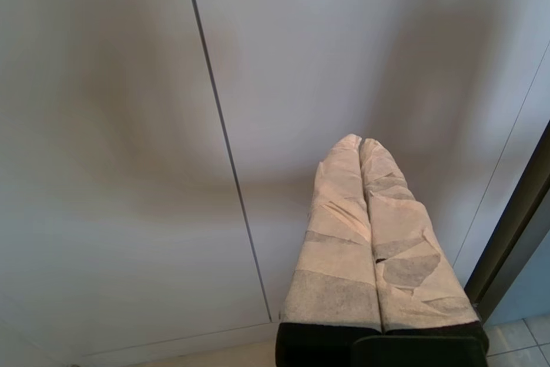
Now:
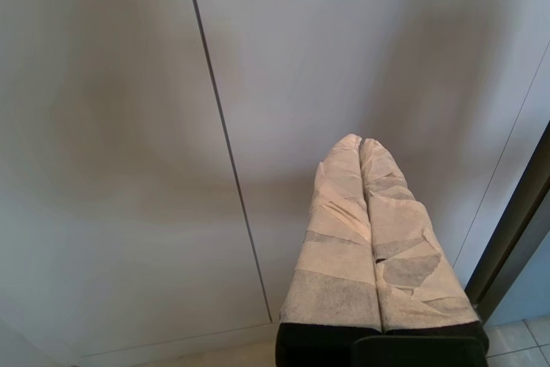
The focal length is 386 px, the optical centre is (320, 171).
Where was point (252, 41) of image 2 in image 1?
[252, 41]
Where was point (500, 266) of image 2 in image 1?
[500, 265]
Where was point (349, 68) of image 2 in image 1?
[349, 68]
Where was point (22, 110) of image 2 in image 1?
[20, 111]
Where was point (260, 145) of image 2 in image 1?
[259, 145]
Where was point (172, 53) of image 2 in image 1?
[171, 53]
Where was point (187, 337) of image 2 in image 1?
[187, 337]
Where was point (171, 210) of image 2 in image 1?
[170, 210]
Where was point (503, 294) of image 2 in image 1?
[503, 293]
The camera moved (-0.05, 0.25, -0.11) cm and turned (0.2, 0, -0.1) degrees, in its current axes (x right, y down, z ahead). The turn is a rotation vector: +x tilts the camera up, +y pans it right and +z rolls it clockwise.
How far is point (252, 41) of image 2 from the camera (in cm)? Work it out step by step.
Same point in image 1: (252, 41)
Lens distortion: small
Without the rotation = (252, 41) rotated by (-0.2, 0, 0.1) degrees = (252, 42)
Parallax in y = 42 − 41 = 1 px, too small to triangulate
Estimated depth ≈ 41.0 cm
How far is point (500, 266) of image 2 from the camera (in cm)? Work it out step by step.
Same point in image 1: (500, 265)
Lens distortion: small
Without the rotation = (500, 265) rotated by (-0.2, 0, 0.1) degrees = (500, 267)
Parallax in y = 267 − 266 = 1 px, too small to triangulate
Estimated depth ≈ 87.8 cm
